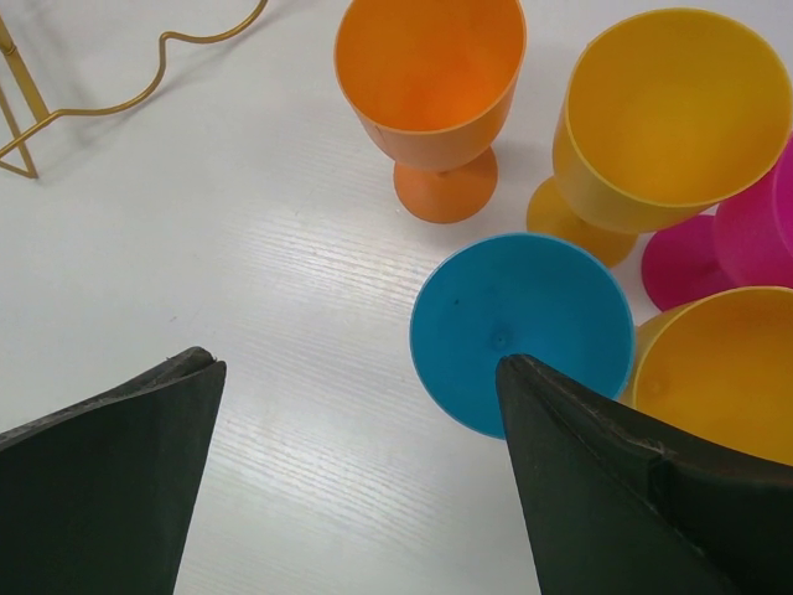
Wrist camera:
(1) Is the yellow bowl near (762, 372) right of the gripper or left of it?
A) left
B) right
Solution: B
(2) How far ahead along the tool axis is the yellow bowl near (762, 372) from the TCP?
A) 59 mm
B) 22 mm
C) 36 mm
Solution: C
